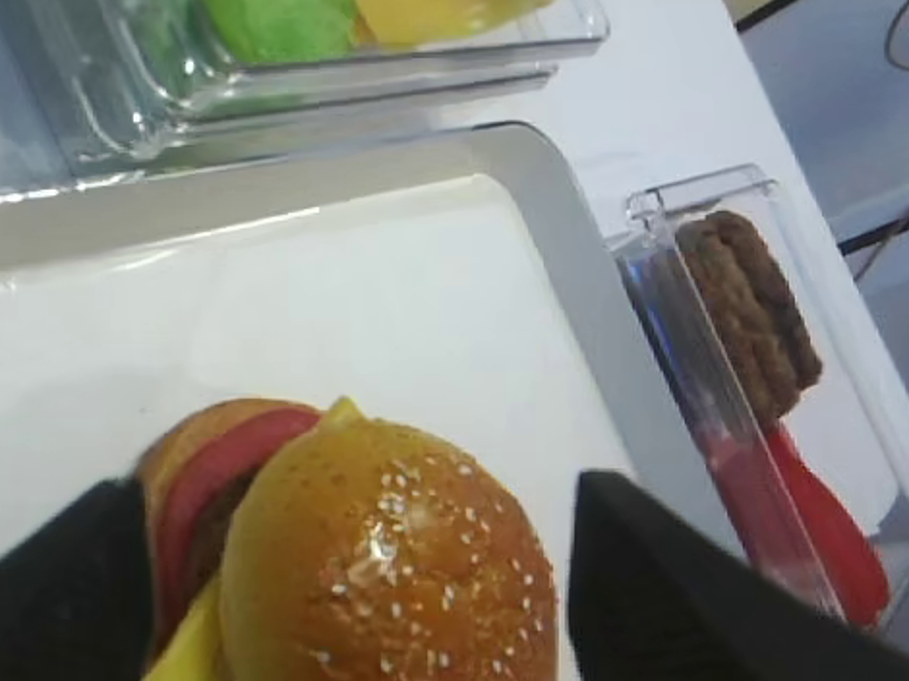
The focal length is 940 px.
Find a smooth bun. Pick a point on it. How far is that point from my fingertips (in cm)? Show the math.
Where the fingertips would meet: pixel (360, 576), depth ≈ 12.1 cm
Smooth bun: pixel (391, 596), depth ≈ 17.6 cm
Forward = object depth - fingertip depth = 17.6 - 12.1 = 5.5 cm
Right of the fingertips ≈ 0.6 cm
Down from the fingertips ≈ 1.6 cm
Total distance = sqrt(forward^2 + right^2 + down^2) = sqrt(5.5^2 + 0.6^2 + 1.6^2) = 5.8 cm
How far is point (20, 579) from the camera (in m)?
0.090
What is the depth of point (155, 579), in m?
0.207
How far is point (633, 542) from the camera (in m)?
0.098
